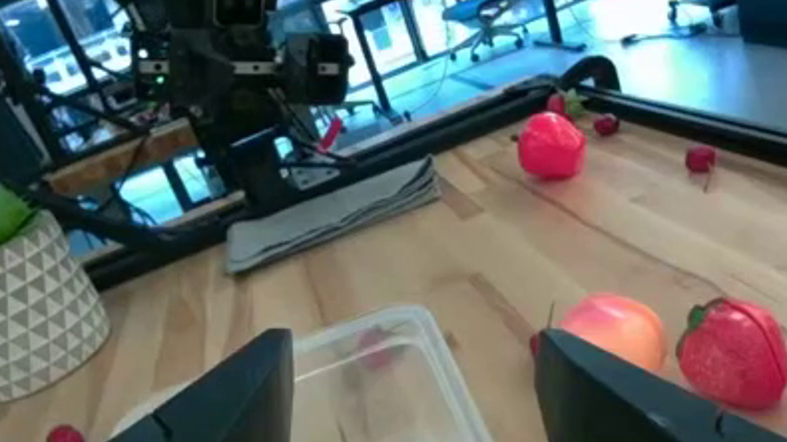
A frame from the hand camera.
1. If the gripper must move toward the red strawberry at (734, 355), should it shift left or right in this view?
right
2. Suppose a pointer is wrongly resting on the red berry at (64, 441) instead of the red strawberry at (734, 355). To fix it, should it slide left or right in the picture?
right
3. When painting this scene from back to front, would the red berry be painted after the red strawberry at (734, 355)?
no
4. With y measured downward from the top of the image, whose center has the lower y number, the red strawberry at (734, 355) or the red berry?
the red strawberry
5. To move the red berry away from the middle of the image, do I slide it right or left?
left
